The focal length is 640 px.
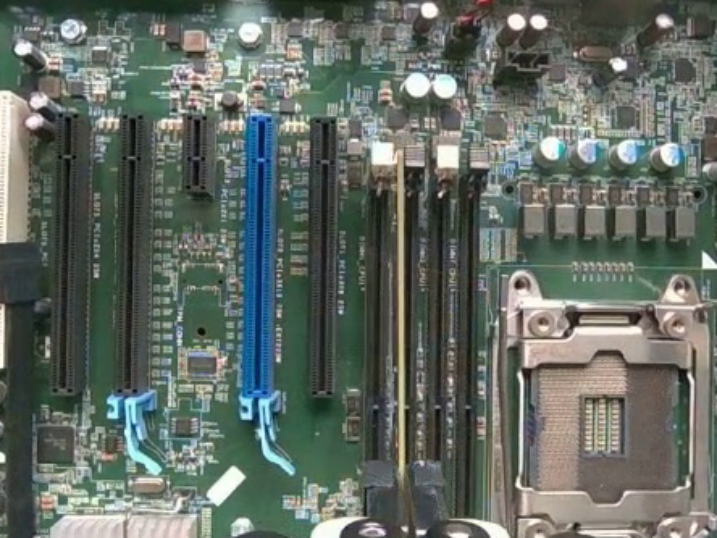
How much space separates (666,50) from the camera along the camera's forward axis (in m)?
0.221

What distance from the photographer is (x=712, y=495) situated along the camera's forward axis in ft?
0.712

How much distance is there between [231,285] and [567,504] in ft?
0.439

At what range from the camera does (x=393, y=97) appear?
0.708 ft

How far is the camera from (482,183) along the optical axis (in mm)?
202

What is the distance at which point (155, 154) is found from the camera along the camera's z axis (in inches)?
8.37

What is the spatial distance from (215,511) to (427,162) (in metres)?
0.136

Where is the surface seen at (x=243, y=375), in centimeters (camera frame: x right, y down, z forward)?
(-3.7, 3.4, 20.5)

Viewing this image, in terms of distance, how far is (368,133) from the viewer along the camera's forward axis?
21.5 centimetres

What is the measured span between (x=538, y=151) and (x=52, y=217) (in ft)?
0.535

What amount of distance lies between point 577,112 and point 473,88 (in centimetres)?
3.7

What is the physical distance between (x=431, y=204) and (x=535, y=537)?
0.115 meters

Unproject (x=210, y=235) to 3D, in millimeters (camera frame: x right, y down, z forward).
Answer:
(-49, -11, 212)

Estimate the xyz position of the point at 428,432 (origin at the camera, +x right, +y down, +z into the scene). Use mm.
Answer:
(23, 54, 211)

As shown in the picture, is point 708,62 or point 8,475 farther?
point 708,62

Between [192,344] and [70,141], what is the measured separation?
7.6 cm

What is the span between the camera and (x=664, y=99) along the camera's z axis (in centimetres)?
22.0

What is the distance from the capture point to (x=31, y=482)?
0.671 feet

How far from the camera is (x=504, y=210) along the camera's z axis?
8.52 inches
